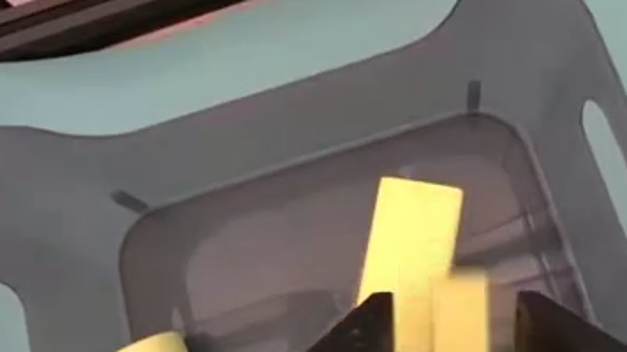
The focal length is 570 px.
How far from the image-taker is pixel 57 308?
0.723ft

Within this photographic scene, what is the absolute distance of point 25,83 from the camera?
0.279 metres

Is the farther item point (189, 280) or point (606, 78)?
point (189, 280)

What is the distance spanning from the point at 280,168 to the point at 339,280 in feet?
0.178

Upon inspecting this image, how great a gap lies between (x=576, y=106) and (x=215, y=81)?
157 millimetres

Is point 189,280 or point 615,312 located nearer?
point 615,312

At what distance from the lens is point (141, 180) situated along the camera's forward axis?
0.237m

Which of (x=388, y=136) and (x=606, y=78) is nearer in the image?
(x=606, y=78)

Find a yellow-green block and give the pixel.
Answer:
(460, 335)

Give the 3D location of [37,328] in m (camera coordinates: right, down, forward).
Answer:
(-0.094, 0.053, 0.210)

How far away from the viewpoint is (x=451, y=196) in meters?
0.196

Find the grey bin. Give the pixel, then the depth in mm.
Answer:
(612, 199), 212 mm

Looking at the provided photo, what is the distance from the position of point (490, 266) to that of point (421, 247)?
0.140 feet

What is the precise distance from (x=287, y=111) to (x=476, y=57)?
0.070m

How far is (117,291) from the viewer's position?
0.249 m

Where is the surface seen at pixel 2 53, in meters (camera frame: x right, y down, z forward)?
(-0.137, -0.054, 0.284)

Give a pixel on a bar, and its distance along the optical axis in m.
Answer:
(411, 261), 0.194 m

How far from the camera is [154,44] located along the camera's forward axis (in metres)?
0.279

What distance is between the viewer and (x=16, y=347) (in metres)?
0.254

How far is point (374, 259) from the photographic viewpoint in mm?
198
